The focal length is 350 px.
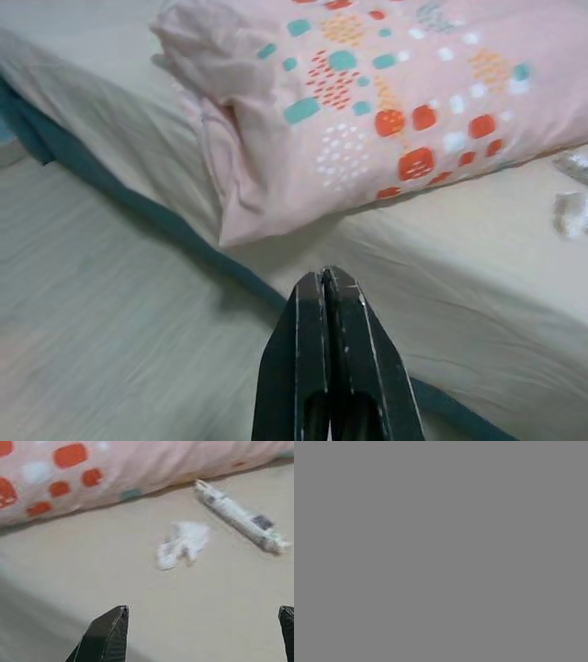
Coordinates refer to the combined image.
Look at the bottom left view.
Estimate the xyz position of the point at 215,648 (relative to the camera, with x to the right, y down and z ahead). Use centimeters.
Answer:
(7.0, 9.9, 35.2)

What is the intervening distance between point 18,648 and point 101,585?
0.212 m

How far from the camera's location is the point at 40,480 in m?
0.399

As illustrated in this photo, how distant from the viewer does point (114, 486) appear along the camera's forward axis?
17.07 inches

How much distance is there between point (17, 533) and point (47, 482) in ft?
0.245

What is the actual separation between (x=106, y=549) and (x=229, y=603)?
0.155 metres

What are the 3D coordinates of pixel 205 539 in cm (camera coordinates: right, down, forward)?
(7.1, -1.4, 43.1)

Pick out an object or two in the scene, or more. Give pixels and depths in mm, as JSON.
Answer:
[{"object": "crumpled tissue", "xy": [182, 542], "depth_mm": 420}]

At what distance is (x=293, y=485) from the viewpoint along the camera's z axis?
0.498m

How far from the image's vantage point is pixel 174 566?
40.8cm

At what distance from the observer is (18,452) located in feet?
1.278

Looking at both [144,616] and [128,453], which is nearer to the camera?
[144,616]

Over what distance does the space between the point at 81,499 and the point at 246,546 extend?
8.19 inches

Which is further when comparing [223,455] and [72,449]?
[223,455]

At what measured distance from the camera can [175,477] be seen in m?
0.458

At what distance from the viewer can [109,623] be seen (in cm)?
9.8

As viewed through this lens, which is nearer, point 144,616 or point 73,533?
point 144,616

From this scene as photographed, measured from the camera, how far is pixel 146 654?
350 millimetres
